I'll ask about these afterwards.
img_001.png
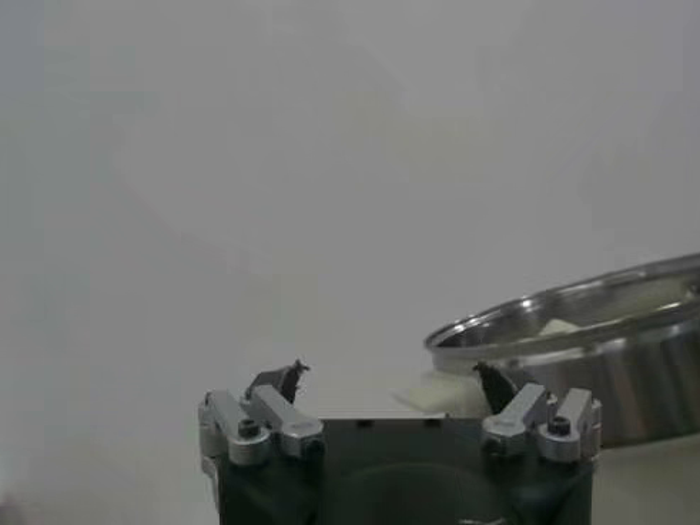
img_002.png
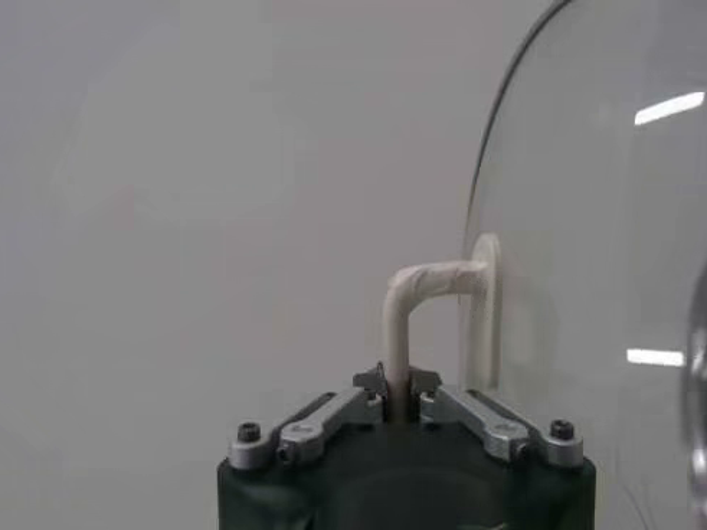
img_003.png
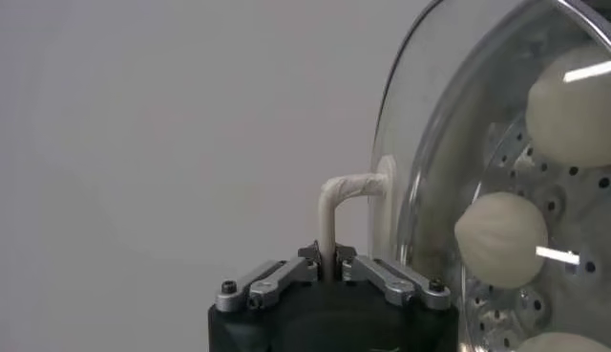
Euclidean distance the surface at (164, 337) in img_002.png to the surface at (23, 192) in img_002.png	13 inches.
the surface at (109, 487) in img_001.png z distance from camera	25 inches.
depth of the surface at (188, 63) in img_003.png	21 inches.
